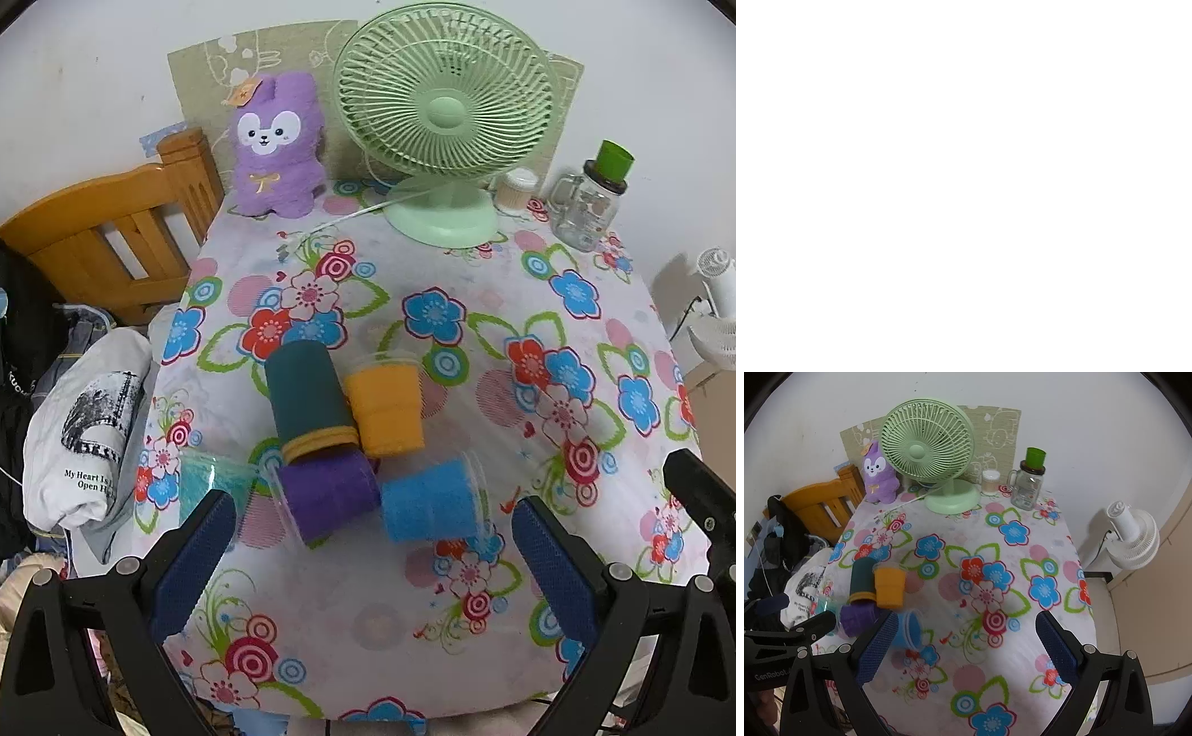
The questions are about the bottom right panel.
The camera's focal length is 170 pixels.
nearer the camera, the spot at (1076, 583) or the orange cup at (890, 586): orange cup at (890, 586)
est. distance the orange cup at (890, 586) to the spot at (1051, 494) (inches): 23.5
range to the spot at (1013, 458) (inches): 19.1
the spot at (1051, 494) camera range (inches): 21.5
